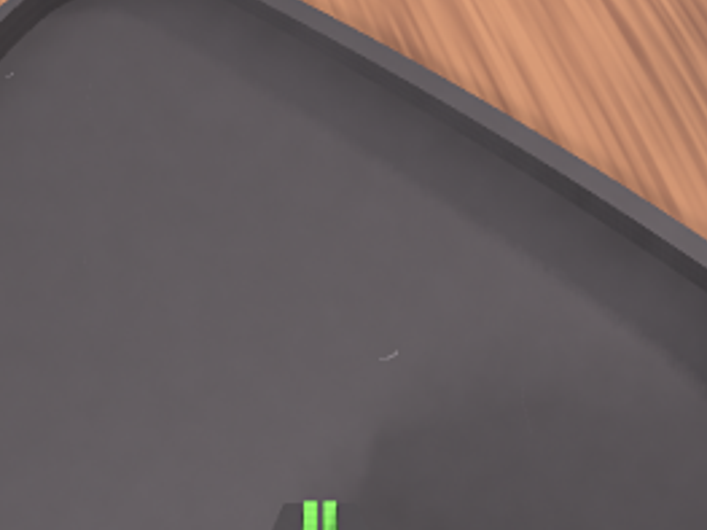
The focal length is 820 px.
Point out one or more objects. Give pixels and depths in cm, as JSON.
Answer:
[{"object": "tray", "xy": [141, 412], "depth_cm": 16.1}]

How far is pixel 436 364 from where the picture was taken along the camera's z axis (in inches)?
6.07

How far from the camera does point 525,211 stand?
0.16 m

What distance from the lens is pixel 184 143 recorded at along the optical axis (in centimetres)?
18.0

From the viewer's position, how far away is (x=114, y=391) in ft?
0.54

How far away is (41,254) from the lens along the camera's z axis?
17.7 centimetres

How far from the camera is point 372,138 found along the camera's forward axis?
172mm
